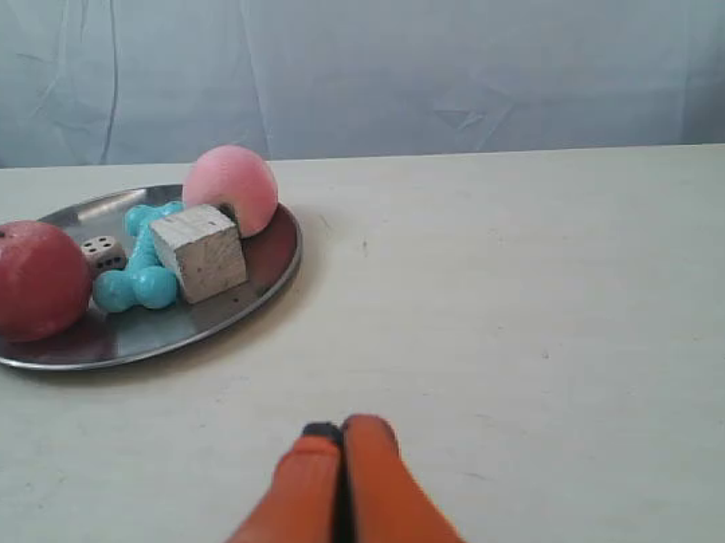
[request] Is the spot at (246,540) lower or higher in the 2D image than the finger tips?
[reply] lower
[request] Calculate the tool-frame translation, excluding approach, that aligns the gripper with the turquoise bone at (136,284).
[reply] 14.6 centimetres left, 8.8 centimetres down
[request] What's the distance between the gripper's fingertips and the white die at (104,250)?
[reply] ~44.3 centimetres
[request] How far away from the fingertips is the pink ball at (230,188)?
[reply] ~43.1 centimetres
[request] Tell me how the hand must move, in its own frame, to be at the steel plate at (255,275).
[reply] 6.5 centimetres left, 9.3 centimetres down, 38.3 centimetres forward
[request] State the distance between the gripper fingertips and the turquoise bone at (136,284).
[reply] ~38.9 centimetres
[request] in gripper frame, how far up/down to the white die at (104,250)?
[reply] 7.6 centimetres down
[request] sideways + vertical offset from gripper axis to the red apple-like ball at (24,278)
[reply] 20.3 centimetres left, 6.9 centimetres down
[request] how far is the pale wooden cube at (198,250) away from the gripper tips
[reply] ~37.0 centimetres
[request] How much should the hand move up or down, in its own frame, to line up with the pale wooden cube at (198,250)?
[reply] 6.2 centimetres down
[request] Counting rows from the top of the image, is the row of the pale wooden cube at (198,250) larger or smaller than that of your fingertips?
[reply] smaller
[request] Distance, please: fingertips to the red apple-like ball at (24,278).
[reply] ~37.5 centimetres
